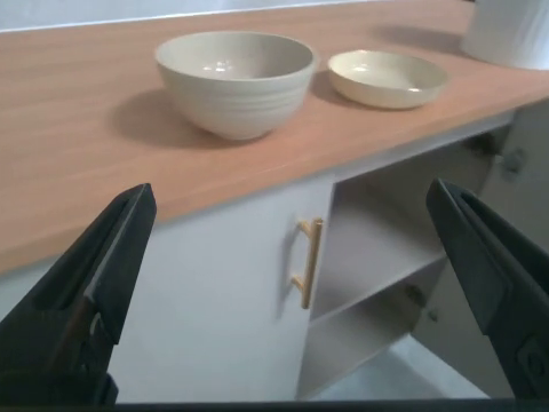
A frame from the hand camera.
From the viewpoint of this shot, is the shallow cream dish at column 388, row 78 under 1 m away? Write 1 for yes and 0 for no. Answer: 1
Range to the surface at column 307, row 292? No need to be exact. Answer: 0.47 m
Please compare the surface at column 253, row 375 and the surface at column 359, row 93 and say which is nearer to the camera. Answer: the surface at column 359, row 93
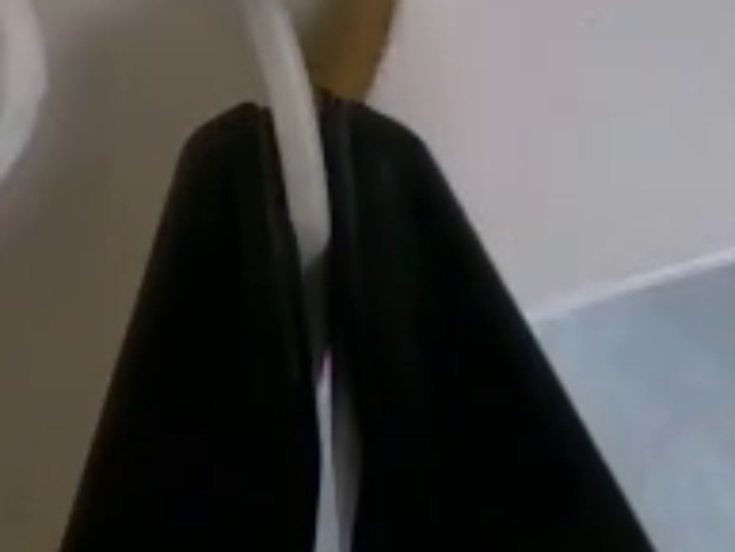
From the viewpoint of this shot, is the surface at column 28, row 454 under 0.3 m away? Write 1 for yes and 0 for no. Answer: 1
Range to the surface at column 588, row 131? No need to be exact. Answer: 0.22 m
Please compare the surface at column 131, row 146 and the surface at column 561, row 5 and say which is nearer to the camera. Answer: the surface at column 131, row 146
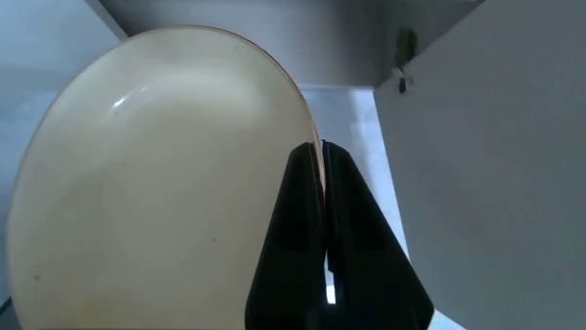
From the viewpoint of this shot, is the cream plate at column 159, row 181 under 0.3 m away? Write 1 for yes and 0 for no. Answer: 1
Range to the surface at column 475, row 49? No need to be exact. Answer: 0.33 m
Please compare the surface at column 22, row 41 and the surface at column 69, row 245 and say which is nearer to the camera. Answer: the surface at column 69, row 245
